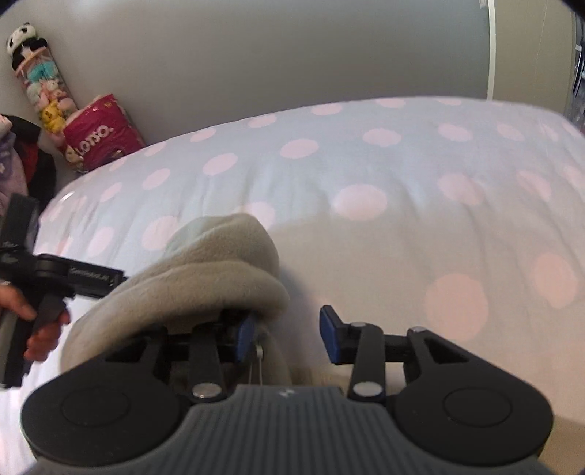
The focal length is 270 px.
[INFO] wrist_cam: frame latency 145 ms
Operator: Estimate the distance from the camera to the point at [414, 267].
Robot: 27.6cm
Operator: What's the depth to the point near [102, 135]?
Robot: 113.0cm
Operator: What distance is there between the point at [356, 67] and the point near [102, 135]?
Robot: 133.6cm
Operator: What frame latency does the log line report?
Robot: 145 ms
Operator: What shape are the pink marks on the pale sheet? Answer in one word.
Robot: Round
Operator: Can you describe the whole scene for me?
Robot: A piece of soft grey-beige fabric lies bunched up on a pale surface covered with a spotted sheet, with black gripper parts in the foreground. At the left edge, a person's fingers are around another black device. A dark red pouch-like item and some small plush-looking figures are in the far left corner, in front of a plain grey wall.
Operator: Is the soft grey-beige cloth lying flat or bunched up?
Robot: Bunched up
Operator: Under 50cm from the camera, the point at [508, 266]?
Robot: yep
